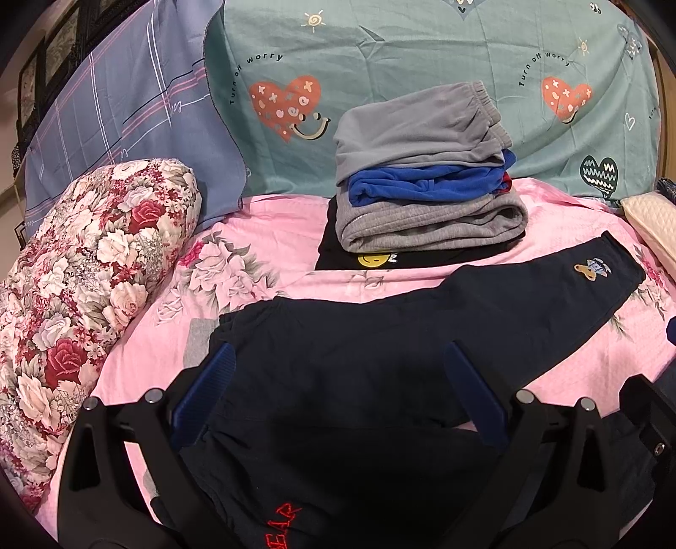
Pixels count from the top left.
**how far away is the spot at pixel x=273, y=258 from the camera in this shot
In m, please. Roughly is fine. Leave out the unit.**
0.37

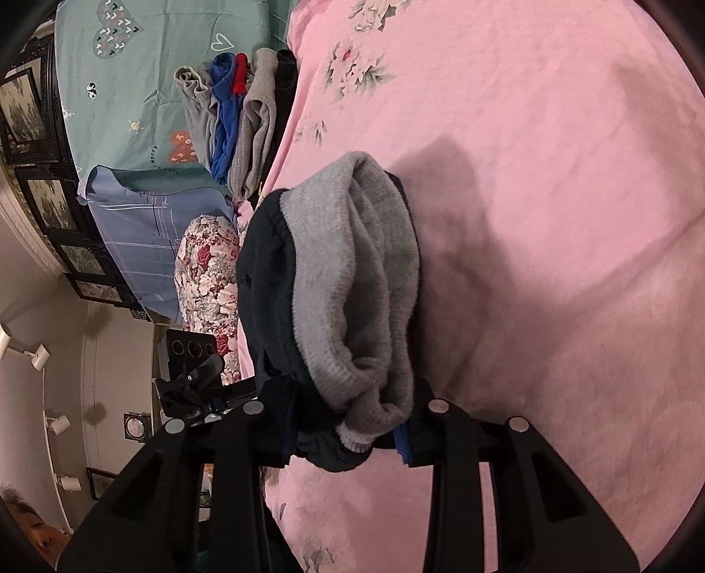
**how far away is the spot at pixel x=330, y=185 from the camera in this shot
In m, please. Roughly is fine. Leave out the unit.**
0.09

